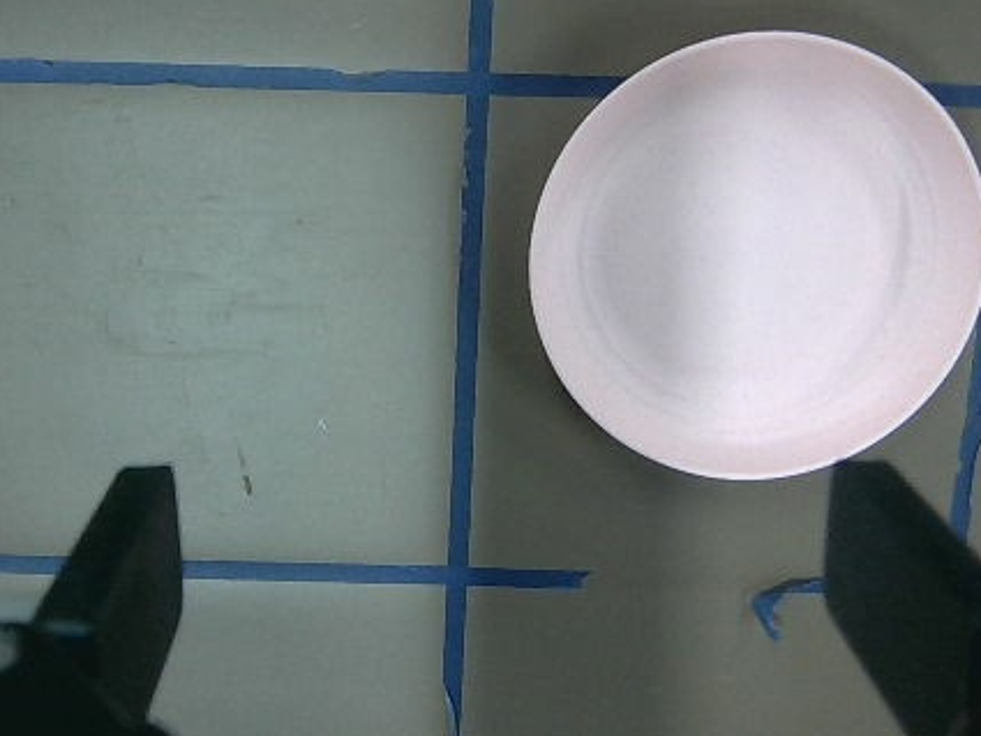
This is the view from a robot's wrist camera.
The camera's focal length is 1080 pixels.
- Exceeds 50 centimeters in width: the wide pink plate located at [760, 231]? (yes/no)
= no
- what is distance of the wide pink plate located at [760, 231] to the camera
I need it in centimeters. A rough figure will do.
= 48
